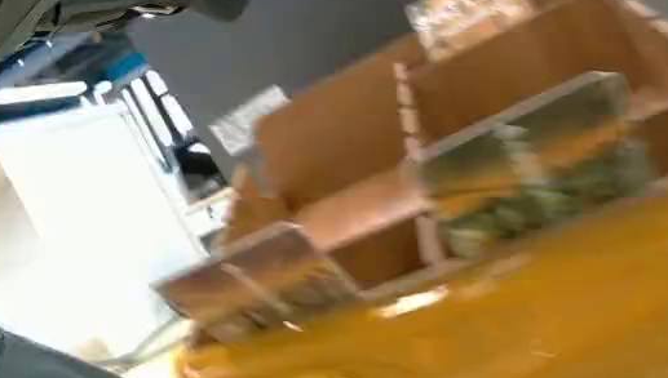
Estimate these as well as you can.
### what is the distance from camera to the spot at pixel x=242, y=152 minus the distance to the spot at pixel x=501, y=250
My estimate is 22.8 centimeters.

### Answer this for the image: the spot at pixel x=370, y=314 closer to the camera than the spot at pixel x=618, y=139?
nope

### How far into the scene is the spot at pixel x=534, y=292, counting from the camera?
Depth: 14.3 centimeters.

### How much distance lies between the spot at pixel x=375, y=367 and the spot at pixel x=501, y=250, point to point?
Roughly 4.6 centimeters.

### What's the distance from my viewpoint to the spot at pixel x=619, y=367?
Looks like 14.6 centimeters.

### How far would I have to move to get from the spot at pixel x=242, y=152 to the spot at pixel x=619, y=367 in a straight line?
Best guess: 27.0 centimeters.

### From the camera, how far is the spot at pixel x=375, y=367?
Depth: 15.5 centimeters.

